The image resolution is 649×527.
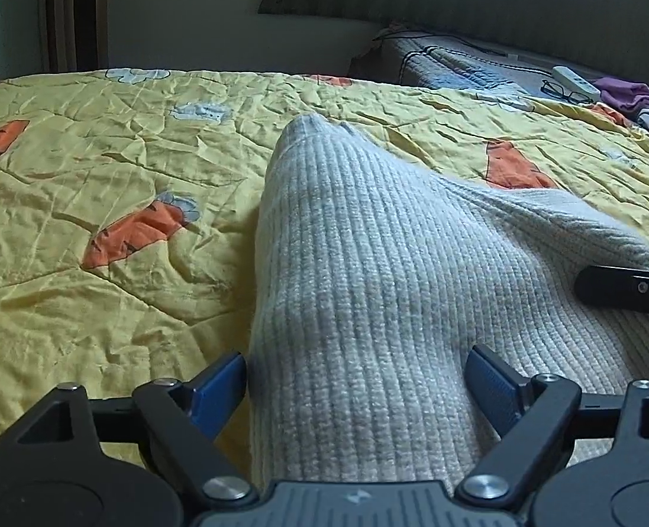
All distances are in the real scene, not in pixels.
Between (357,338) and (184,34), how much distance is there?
140.5cm

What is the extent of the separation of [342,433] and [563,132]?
653mm

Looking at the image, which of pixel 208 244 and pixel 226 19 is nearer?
pixel 208 244

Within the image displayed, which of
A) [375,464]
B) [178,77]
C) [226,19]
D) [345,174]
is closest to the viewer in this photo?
[375,464]

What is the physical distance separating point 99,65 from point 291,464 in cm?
134.7

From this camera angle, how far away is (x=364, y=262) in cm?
14.5

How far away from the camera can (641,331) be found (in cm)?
14.2

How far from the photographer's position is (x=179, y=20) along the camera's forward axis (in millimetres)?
1192

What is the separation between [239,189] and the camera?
34.5 cm

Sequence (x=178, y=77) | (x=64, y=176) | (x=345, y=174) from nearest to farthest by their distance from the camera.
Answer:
1. (x=345, y=174)
2. (x=64, y=176)
3. (x=178, y=77)

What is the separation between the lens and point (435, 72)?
899 millimetres

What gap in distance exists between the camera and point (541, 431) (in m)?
0.072

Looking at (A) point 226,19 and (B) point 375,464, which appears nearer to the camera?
(B) point 375,464

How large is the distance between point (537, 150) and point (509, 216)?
382 mm

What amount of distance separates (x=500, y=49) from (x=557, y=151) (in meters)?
0.979

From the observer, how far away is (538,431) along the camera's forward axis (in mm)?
72

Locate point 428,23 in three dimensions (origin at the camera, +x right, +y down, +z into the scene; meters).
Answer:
(0.329, -0.787, 1.272)

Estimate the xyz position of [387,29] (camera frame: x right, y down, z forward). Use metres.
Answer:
(0.186, -0.729, 1.230)

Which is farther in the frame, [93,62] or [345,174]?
[93,62]

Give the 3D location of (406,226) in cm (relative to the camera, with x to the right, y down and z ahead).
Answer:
(3.0, -1.4, 16.2)

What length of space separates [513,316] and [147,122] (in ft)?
1.395

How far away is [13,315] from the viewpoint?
0.704ft

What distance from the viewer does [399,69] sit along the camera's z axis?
3.416ft
